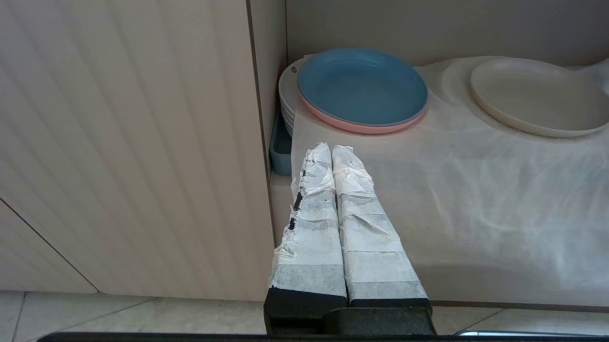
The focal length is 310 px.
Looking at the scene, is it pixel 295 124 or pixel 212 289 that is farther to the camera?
pixel 212 289

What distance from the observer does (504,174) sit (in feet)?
1.336

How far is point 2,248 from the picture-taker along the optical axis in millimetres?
539

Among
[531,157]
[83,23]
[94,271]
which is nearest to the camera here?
[83,23]

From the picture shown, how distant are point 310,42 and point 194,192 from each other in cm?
40.4

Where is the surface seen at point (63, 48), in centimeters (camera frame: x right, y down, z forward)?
(-21.9, -11.4, 27.6)

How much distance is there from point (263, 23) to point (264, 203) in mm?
218

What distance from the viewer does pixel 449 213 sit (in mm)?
435

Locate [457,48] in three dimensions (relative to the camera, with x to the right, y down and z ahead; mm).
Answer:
(305, -254, 621)

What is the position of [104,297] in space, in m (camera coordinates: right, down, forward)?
(-0.466, 0.284, 0.709)

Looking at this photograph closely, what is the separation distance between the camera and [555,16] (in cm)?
57.4

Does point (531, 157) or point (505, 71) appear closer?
point (531, 157)

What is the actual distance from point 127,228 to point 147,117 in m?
0.229

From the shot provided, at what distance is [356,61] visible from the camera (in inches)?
20.22

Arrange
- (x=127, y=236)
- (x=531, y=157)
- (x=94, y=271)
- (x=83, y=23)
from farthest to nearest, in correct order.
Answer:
(x=94, y=271), (x=127, y=236), (x=531, y=157), (x=83, y=23)

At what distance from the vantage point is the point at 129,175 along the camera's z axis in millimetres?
390

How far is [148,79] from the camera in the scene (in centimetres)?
29.4

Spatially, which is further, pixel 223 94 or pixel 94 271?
pixel 94 271

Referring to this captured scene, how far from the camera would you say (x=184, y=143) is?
348mm

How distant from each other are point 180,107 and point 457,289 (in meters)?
0.580

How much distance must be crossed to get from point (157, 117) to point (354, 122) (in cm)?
22.7

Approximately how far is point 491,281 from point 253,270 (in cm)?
42.7

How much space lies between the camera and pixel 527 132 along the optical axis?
42.7 centimetres
